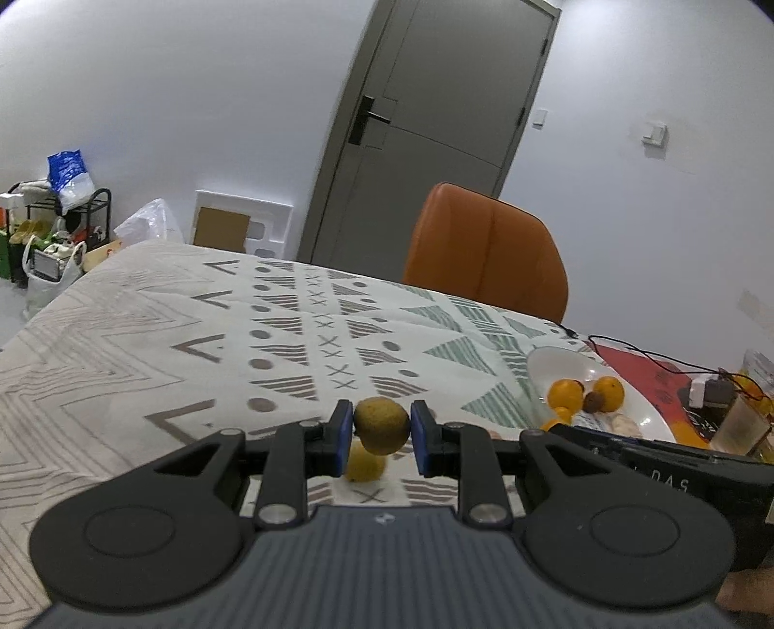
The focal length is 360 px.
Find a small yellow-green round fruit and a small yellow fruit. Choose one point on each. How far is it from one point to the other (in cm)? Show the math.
Small yellow-green round fruit: pixel (382, 426), depth ≈ 12.7 cm
Small yellow fruit: pixel (608, 385), depth ≈ 35.2 cm
Difference in the image plane ≈ 26.1 cm
Depth difference = 35.2 - 12.7 = 22.5 cm
Distance = √(difference in the image plane² + depth difference²) = √(26.1² + 22.5²) = 34.5 cm
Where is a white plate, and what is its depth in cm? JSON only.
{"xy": [549, 366], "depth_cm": 36.7}
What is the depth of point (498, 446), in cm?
9.6
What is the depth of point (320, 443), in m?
0.10
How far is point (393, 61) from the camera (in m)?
1.29
